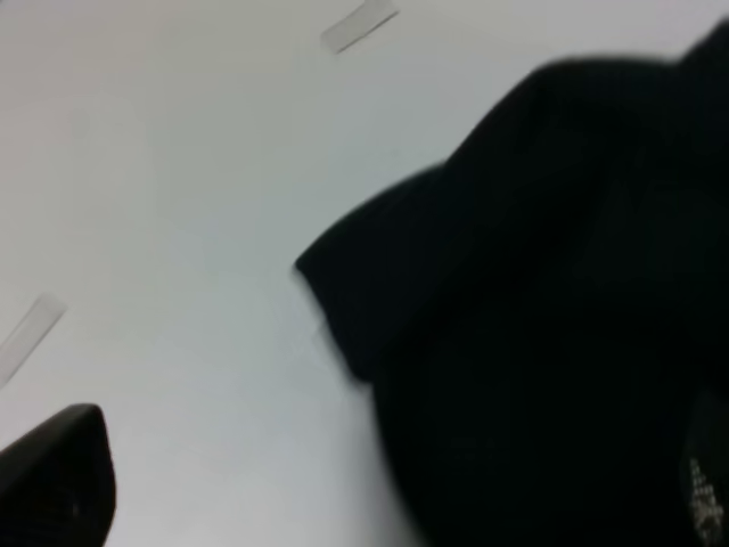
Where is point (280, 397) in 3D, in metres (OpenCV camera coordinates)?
(-0.026, 0.041, 0.223)

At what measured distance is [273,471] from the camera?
214 mm

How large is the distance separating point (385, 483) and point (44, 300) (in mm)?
137

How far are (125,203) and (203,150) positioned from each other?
0.113 ft

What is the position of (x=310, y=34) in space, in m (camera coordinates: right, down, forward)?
(-0.021, -0.094, 0.278)

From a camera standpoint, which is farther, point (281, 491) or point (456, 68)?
point (456, 68)

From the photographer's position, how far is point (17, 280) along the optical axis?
0.829ft

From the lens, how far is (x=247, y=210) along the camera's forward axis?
0.823ft

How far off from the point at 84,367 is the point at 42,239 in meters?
0.055

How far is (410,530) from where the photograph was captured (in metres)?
0.202

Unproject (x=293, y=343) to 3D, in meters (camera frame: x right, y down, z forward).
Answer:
(-0.023, 0.024, 0.229)

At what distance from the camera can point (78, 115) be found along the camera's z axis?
27.8 cm

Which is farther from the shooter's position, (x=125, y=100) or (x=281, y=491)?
(x=125, y=100)

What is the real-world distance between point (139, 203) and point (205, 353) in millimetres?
66

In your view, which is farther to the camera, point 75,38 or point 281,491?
point 75,38

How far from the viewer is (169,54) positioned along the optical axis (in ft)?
0.931

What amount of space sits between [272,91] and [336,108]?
0.027 meters

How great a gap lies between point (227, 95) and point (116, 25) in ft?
0.212

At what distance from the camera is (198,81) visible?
0.276 metres

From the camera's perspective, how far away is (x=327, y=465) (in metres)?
0.212

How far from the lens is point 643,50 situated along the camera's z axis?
0.836 feet
